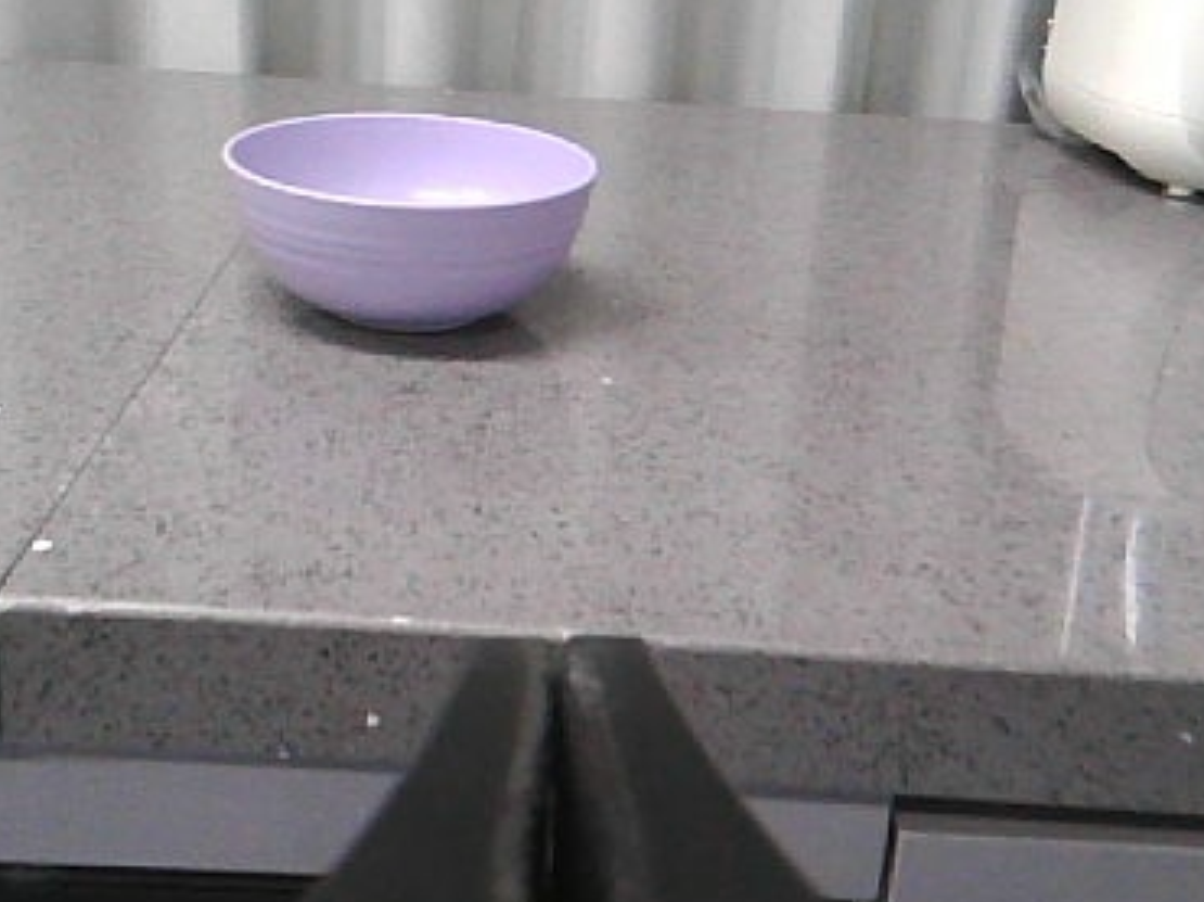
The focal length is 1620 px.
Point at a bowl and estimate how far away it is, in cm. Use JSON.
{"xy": [401, 223], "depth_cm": 52.6}
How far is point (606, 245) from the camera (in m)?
0.701
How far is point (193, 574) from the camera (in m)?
0.408
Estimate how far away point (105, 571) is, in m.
0.407
